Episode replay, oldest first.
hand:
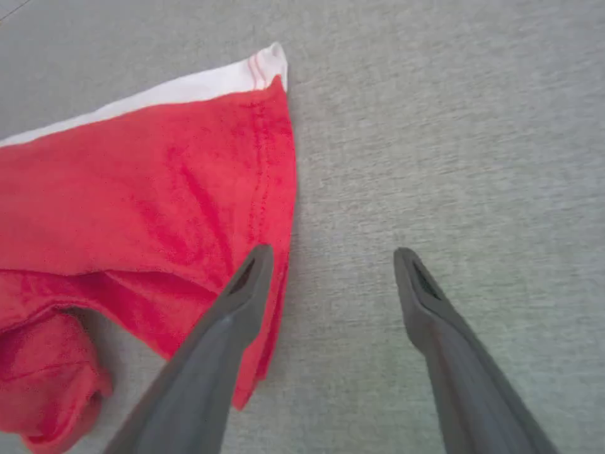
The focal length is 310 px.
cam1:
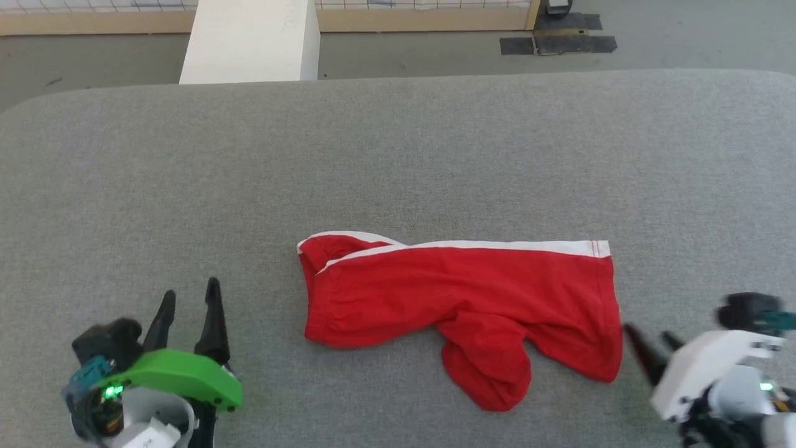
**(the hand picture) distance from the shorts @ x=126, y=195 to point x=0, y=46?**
29 cm

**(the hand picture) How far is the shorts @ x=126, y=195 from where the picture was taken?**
15 cm

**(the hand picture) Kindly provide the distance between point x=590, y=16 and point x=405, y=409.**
16 cm

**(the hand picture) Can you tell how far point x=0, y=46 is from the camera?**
29 cm

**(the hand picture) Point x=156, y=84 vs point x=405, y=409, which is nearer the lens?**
Point x=405, y=409

